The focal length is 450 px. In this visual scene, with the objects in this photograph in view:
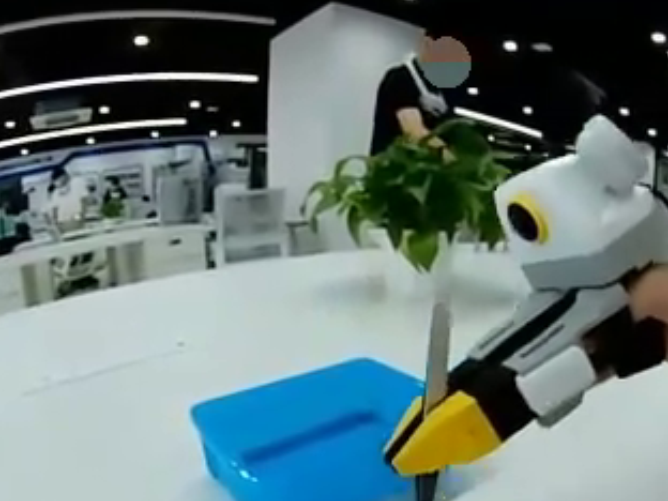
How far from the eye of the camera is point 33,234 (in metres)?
4.492

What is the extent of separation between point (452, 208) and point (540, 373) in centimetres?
60.8

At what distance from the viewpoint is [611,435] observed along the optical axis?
12.83 inches

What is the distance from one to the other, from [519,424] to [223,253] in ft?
9.732

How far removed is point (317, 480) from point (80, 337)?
0.605 m

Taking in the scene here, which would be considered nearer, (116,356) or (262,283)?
(116,356)

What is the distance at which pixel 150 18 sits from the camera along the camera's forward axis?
3.342 metres

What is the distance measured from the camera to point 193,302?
834 millimetres

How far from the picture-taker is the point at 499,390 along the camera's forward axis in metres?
0.176

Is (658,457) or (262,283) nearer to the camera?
(658,457)

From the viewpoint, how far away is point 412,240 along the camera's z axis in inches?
30.88

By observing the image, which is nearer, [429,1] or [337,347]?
[337,347]

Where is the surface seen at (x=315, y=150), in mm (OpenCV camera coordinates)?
(-139, -747, 3311)

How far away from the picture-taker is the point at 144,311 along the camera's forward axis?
799 millimetres

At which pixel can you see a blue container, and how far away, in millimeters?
(311, 448), 330 millimeters

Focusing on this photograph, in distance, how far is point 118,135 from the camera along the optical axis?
5210 mm

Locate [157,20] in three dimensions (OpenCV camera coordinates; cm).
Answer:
(-157.8, -218.5, 352.1)

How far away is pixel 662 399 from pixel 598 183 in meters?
0.366
